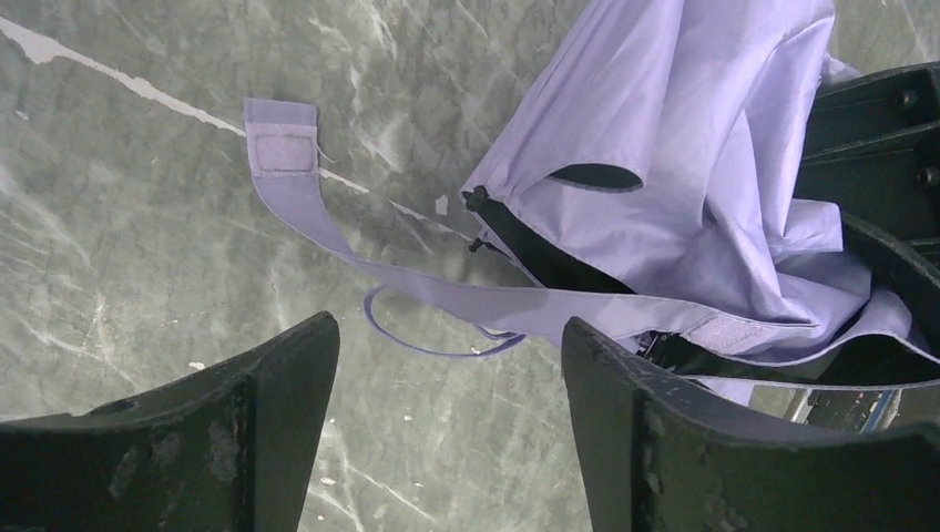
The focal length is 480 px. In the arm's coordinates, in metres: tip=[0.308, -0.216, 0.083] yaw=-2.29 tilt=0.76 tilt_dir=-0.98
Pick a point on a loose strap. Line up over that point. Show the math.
Loose strap: at (333, 238)
Where the gripper would land: (416, 279)
Gap right in the picture ≈ -0.038 m
Gap up in the picture ≈ 0.020 m
Picture right, in the arm's axes = (cos(yaw), sin(yaw)) = (cos(-2.29), sin(-2.29)) = (-0.659, -0.752)
Picture up, in the arm's axes = (-sin(yaw), cos(yaw)) = (0.752, -0.659)
Move = gap right · picture right + gap up · picture up = -0.038 · (-0.659, -0.752) + 0.020 · (0.752, -0.659) = (0.040, 0.015) m
Target = tip + move = (0.308, -0.216) + (0.040, 0.015) = (0.348, -0.201) m
Distance to move = √(0.040² + 0.015²) = 0.043 m
Lined up already (within 0.02 m)? 0.043 ≥ 0.02, so no
